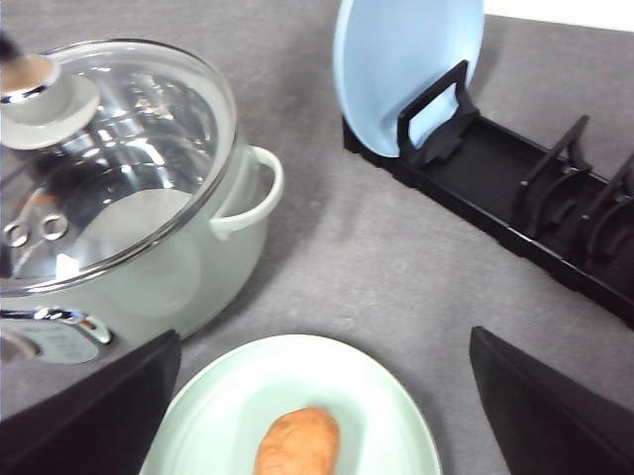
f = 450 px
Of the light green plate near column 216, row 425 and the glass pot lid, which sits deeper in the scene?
the glass pot lid
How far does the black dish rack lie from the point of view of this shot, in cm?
40.4 centimetres
